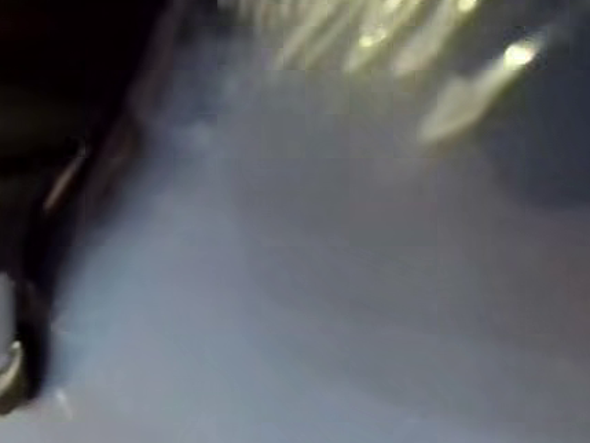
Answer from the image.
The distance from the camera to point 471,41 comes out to 7.4 cm.
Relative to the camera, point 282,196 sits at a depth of 8.3 cm.
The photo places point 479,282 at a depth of 7.4 cm.
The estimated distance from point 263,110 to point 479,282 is 5.0 cm.
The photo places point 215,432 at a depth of 9.0 cm.
